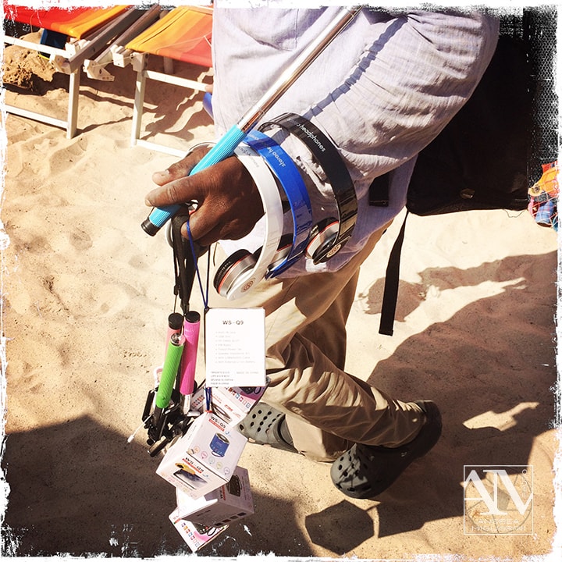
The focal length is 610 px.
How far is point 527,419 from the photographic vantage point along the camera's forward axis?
248 centimetres

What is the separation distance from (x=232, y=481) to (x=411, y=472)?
0.96 metres

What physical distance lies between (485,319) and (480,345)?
0.17m

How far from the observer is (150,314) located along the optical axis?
8.85 feet

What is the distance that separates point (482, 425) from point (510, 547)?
20.4 inches

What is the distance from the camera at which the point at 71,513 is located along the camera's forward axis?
2008 mm

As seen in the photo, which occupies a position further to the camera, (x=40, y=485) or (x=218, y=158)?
(x=40, y=485)

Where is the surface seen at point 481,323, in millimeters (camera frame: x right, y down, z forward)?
(933, 198, 2865)

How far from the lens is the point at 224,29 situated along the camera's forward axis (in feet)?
4.75

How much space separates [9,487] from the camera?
6.77ft

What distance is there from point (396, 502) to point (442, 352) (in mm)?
788

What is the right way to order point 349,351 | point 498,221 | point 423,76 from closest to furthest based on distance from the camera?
point 423,76 → point 349,351 → point 498,221

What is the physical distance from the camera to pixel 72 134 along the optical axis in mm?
3605

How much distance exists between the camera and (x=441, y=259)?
10.4 feet

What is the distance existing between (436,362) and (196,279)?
1.14m

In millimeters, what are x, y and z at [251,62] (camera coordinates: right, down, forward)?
(-67, -499, 1401)

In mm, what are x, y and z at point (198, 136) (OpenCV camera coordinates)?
(-507, -892, 3787)

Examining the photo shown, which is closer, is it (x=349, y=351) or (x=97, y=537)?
(x=97, y=537)

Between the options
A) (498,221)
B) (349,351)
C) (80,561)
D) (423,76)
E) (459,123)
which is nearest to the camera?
(423,76)

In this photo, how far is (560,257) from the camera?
226 centimetres

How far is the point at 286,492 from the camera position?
2.18 m

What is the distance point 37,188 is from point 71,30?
103cm

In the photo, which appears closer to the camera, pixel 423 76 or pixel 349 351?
pixel 423 76
